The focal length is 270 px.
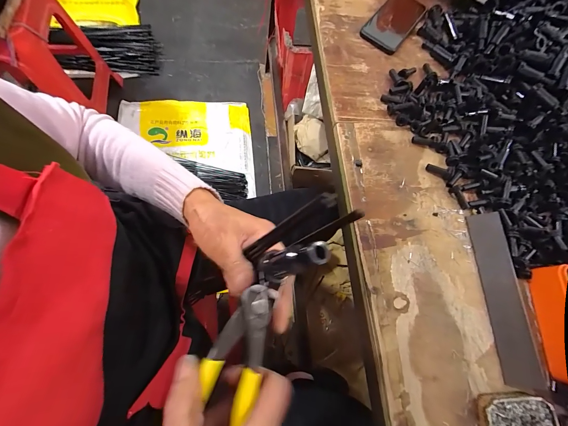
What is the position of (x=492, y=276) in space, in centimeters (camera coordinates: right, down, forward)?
(28.4, 8.6, 36.5)

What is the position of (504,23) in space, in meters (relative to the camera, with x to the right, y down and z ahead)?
(0.398, -0.342, 0.484)

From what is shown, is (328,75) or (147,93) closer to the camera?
(328,75)

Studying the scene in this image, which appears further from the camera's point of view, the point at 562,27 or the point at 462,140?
the point at 562,27

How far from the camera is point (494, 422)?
0.995 ft

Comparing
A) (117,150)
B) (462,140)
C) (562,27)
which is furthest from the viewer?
(562,27)

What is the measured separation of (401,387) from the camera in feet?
1.035

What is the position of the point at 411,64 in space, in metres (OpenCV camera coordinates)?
(0.230, -0.268, 0.484)

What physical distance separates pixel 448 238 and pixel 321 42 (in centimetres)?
39.3

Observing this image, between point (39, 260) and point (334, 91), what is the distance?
42.8cm

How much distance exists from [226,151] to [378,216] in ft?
3.095

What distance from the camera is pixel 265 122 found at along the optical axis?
1.254m

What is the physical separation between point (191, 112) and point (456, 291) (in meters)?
1.181

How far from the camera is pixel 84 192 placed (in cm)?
21.6

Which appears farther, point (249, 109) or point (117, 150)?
point (249, 109)

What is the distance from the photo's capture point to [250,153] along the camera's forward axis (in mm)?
1224

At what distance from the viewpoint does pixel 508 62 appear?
1.497 ft

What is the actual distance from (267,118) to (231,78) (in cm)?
28.2

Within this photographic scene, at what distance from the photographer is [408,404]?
1.020 feet

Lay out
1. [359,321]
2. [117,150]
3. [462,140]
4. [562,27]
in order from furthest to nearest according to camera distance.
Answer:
[359,321] → [562,27] → [462,140] → [117,150]

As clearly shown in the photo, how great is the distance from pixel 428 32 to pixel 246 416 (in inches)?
25.44

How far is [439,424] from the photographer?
309mm

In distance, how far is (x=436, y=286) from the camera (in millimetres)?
363
